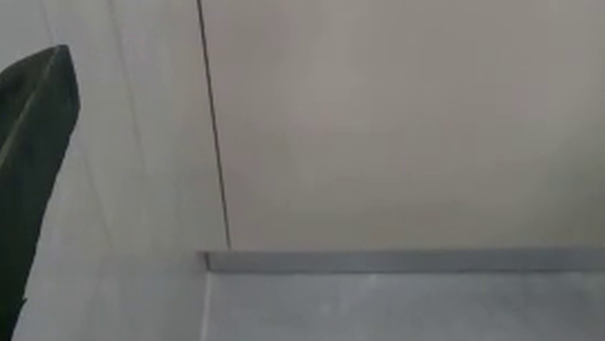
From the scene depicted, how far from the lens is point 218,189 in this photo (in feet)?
2.230

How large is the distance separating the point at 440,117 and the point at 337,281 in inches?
12.14

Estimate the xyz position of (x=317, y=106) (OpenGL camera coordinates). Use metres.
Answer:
(0.012, 0.053, -0.599)

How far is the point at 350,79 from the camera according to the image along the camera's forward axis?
1.896ft

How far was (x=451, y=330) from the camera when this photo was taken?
0.830 meters

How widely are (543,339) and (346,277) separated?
0.226 meters

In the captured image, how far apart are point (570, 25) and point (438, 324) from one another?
0.406 m

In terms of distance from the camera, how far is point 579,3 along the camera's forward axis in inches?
20.78

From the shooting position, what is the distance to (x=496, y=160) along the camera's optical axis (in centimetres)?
64.9

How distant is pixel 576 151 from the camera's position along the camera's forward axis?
0.646 metres

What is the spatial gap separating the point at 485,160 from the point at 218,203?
248mm

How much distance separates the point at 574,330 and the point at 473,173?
28.4 centimetres

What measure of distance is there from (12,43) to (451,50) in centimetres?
37.2

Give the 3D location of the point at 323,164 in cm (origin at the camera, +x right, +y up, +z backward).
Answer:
(1.9, 0.6, -65.0)

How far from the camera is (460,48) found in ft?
1.826

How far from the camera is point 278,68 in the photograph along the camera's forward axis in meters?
0.574

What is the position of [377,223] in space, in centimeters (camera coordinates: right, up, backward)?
(7.2, -4.9, -71.4)

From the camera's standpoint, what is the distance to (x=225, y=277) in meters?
0.846

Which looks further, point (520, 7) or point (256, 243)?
point (256, 243)
